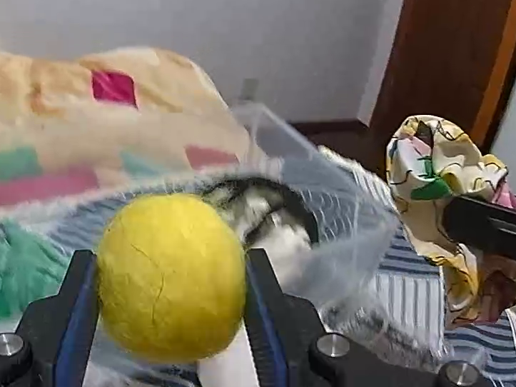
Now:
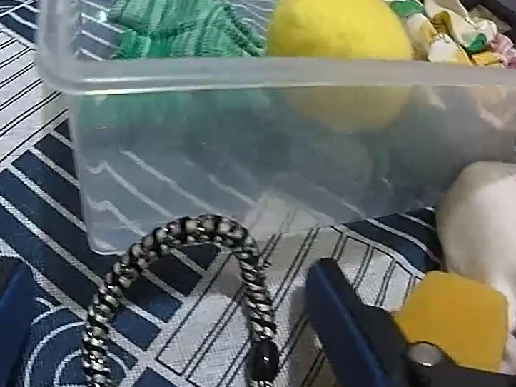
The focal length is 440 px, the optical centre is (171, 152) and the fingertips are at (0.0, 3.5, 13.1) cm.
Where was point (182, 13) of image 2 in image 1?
[17, 260]
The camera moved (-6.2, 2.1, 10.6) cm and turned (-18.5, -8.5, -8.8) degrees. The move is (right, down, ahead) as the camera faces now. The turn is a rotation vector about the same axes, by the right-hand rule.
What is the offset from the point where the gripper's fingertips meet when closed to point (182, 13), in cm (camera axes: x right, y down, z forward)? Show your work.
In image 1: (17, 260)
Lens distortion: too large to triangulate
Depth by eye ≈ 15.3 cm
Right of the camera ≈ 0.4 cm
Down from the camera ≈ -5.0 cm
Offset = (right, down, depth) - fingertips = (0.4, -5.0, 15.3) - (0.0, 3.5, 13.1) = (0.4, -8.5, 2.2) cm
Between the fingers? no
